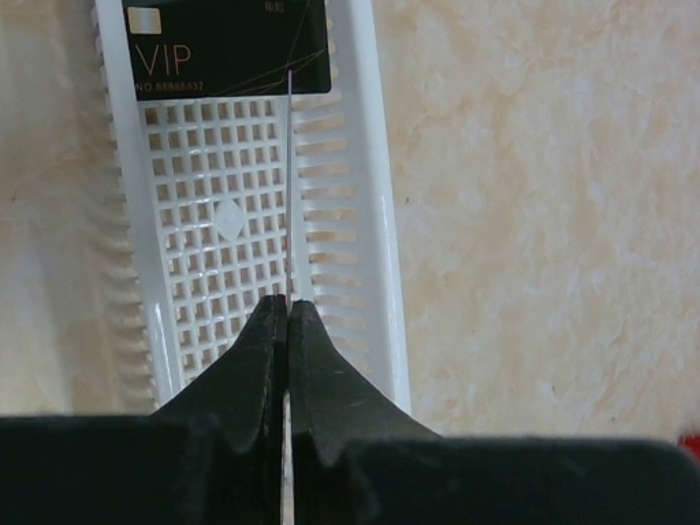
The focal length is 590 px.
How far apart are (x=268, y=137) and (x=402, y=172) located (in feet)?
0.271

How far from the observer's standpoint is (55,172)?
0.641 feet

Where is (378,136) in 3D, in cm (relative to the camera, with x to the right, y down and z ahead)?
(1.0, -5.0, 23.3)

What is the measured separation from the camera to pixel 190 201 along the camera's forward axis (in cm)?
22.5

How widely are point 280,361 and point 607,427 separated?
0.408 meters

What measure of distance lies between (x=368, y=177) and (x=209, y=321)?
86 mm

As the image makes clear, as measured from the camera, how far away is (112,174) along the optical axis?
20.8 cm

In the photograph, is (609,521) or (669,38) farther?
(669,38)

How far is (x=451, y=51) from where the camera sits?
1.045 ft

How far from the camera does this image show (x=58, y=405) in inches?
7.96

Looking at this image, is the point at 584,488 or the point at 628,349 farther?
the point at 628,349

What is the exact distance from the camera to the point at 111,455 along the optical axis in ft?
0.104

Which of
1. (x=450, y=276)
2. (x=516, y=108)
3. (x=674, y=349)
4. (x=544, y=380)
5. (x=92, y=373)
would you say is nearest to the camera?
(x=92, y=373)

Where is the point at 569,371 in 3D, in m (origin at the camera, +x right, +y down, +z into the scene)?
(0.144, 0.071, 0.411)

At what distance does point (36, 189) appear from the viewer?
0.192 m

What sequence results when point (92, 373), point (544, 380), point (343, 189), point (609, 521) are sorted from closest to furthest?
point (609, 521) → point (92, 373) → point (343, 189) → point (544, 380)

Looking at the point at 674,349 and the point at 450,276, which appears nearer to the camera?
the point at 450,276

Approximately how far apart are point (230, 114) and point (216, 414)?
177 millimetres

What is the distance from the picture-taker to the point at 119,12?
174 mm

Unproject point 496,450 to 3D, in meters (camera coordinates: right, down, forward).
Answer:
(0.008, 0.010, 0.034)

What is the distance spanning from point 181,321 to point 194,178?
5.7 cm

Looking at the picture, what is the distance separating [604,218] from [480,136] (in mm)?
140

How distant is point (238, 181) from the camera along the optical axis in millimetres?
237
